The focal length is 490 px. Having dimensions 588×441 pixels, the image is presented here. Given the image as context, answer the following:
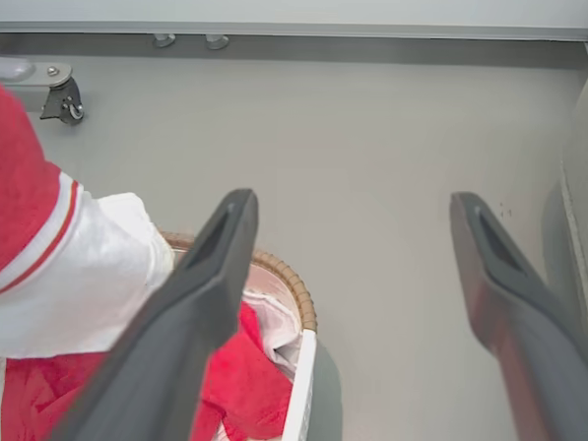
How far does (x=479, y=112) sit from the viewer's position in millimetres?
625

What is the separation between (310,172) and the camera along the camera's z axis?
0.611 meters

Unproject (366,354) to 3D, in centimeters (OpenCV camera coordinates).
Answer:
(7.0, 12.7, 47.4)

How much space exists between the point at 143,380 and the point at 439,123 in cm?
61.0

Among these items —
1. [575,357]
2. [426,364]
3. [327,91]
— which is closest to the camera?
[575,357]

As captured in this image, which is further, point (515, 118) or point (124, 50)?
point (124, 50)

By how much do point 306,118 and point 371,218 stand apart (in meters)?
0.190

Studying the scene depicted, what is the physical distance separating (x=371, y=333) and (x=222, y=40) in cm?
54.6

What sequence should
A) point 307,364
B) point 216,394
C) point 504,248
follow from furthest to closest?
point 216,394 > point 307,364 > point 504,248

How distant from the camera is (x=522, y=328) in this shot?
0.243 feet

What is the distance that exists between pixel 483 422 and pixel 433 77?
0.459 m

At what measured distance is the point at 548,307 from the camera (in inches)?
3.02

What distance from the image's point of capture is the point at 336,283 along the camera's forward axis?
520 mm

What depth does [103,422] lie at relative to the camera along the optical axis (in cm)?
6.6

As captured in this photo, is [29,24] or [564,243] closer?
[564,243]

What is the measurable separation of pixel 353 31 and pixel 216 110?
0.227m

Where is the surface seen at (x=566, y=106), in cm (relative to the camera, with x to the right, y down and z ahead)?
(36.5, -15.1, 60.7)

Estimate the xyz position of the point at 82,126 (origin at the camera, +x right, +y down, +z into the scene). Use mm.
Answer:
(-309, -139, 723)

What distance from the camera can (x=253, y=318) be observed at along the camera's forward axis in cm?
40.6

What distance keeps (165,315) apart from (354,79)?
0.665m

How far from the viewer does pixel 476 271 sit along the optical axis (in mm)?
90

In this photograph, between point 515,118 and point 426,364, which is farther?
point 515,118

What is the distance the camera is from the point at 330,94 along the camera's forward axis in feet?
2.249
